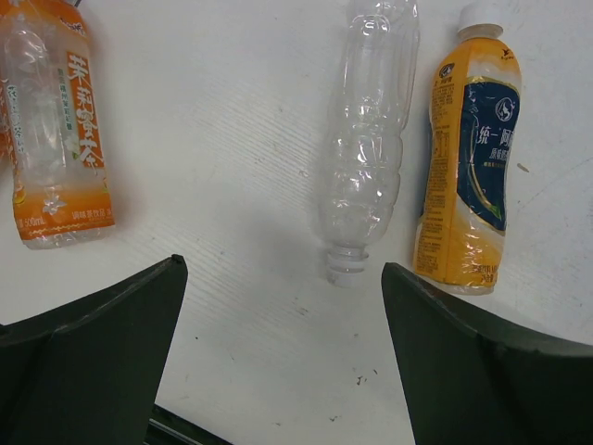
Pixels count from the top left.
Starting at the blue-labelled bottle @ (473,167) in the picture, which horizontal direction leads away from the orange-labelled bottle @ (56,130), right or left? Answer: right
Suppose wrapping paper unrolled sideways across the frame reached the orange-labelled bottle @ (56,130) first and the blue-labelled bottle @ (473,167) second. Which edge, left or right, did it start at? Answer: left
